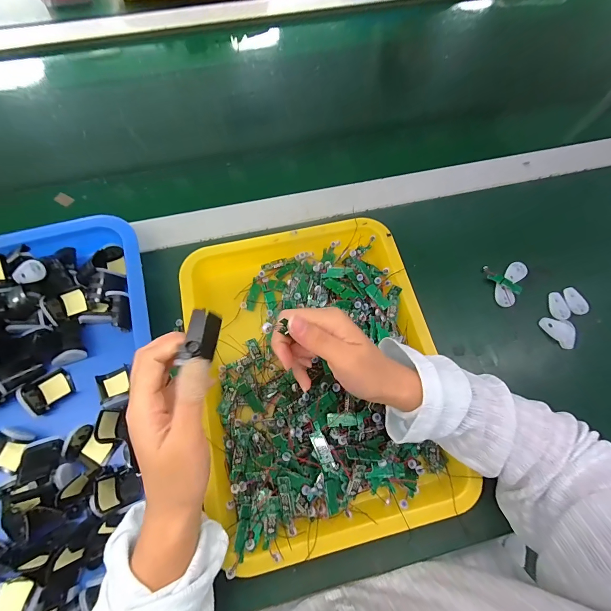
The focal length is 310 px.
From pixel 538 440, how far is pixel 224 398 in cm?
29.0

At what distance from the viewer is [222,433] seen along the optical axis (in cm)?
32.2

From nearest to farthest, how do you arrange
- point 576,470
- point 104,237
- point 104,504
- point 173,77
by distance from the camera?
point 576,470 → point 104,504 → point 104,237 → point 173,77

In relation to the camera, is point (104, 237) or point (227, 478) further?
point (104, 237)

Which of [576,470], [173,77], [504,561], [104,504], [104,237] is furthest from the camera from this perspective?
[173,77]

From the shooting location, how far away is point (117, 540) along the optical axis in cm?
23.1

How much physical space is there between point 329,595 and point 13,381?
0.38m

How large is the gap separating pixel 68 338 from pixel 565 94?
1750 millimetres

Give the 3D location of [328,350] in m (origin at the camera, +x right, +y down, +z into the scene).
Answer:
(0.016, 0.032, 0.217)

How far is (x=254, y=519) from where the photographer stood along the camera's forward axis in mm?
286

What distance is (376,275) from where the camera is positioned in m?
0.39

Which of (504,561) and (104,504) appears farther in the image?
(504,561)

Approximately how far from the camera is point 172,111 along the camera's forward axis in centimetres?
50.7

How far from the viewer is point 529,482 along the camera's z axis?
0.901 feet

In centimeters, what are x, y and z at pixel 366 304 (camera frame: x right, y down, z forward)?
(7.1, -0.2, 36.3)

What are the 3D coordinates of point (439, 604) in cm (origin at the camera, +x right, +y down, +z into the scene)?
(10.4, 23.1, 24.0)

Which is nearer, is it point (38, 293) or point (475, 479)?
point (475, 479)

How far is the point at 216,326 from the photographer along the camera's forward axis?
0.24m

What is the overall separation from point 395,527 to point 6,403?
1.364ft

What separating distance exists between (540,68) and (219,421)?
1713 mm

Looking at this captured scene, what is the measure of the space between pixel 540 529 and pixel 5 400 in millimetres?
536

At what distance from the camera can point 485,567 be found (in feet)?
1.06

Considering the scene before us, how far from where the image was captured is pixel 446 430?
251 mm
